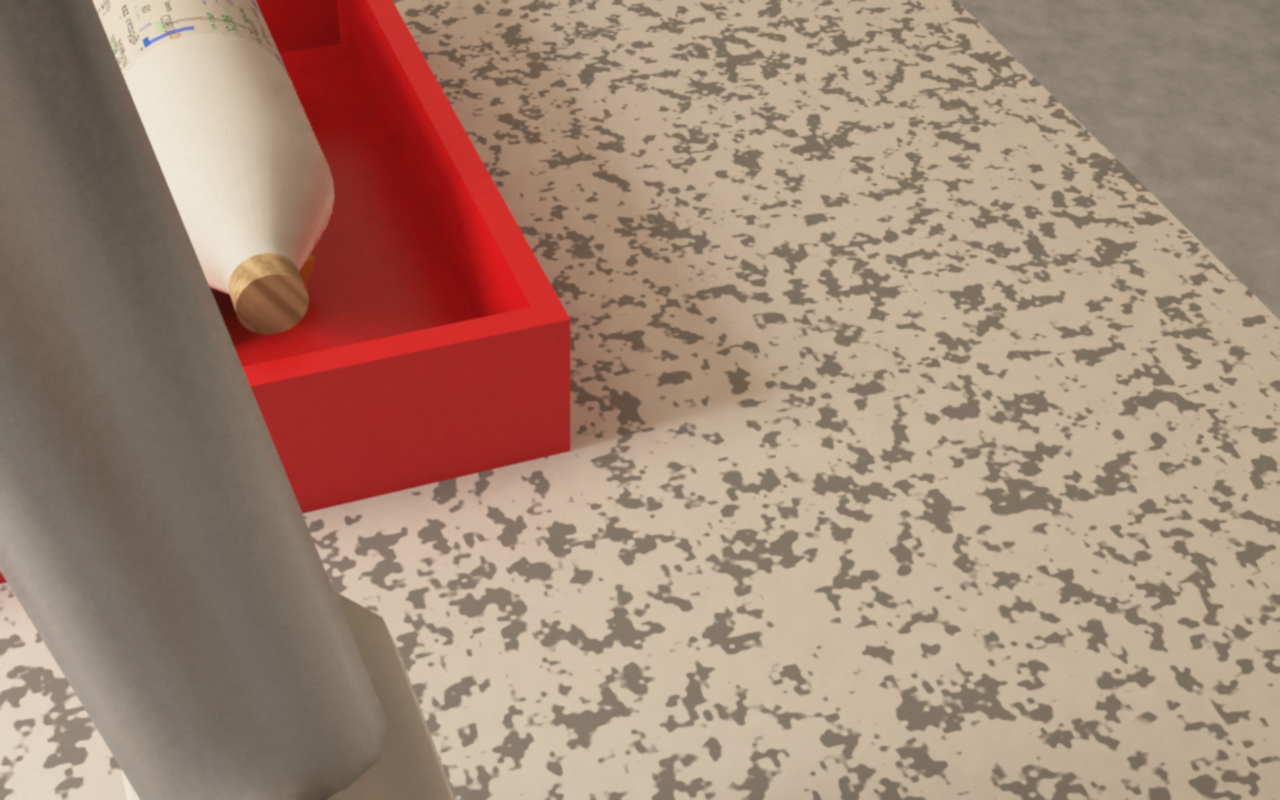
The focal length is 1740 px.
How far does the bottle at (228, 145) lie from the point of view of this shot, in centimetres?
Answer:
73.9 centimeters
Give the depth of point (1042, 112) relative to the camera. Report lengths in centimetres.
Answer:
101.2 centimeters
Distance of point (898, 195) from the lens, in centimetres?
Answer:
94.3 centimeters
